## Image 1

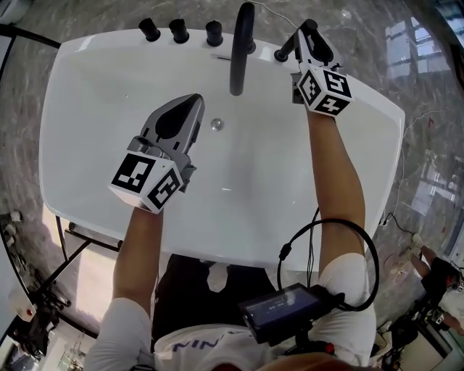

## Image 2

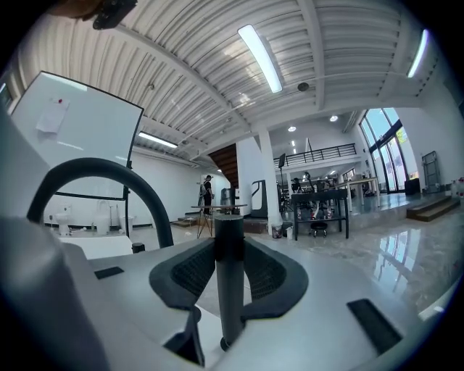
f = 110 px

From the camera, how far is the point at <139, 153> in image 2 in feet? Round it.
11 ft
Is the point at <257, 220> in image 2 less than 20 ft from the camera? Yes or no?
yes
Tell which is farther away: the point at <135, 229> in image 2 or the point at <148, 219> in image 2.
the point at <148, 219> in image 2
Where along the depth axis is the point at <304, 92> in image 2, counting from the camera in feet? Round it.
5 ft
